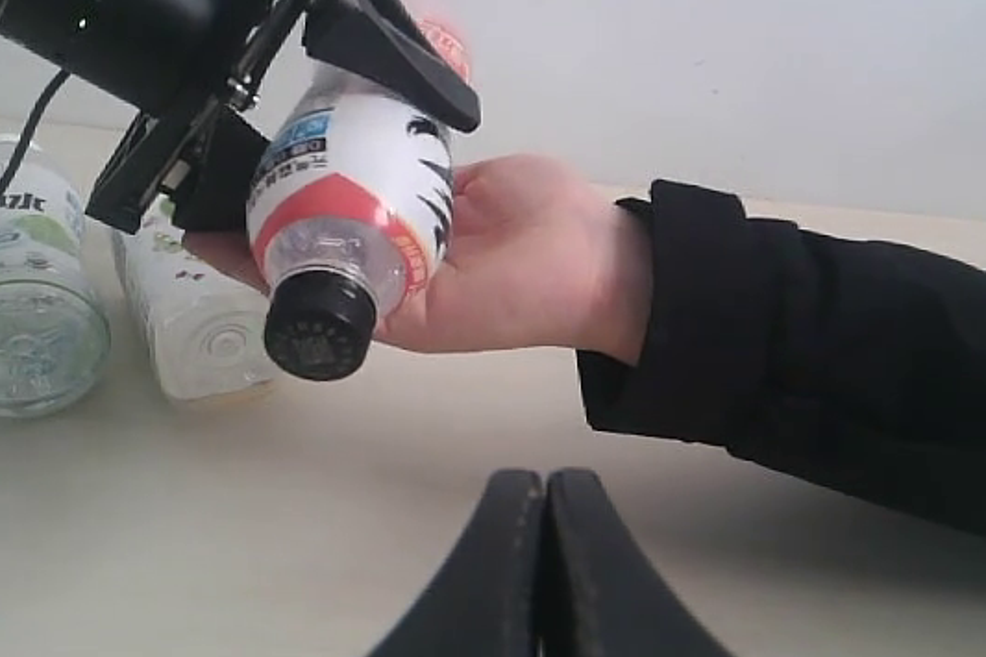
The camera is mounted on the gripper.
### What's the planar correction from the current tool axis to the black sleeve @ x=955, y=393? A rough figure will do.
14 cm right / 7 cm down.

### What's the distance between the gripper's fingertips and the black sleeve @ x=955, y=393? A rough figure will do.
23 cm.

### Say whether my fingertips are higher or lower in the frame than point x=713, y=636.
Higher.

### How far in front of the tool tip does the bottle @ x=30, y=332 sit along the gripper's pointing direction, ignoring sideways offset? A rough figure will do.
24 cm.

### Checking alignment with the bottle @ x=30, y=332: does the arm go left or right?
Left.

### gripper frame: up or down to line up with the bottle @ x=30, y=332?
Down.

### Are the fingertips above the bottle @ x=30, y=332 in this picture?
No.

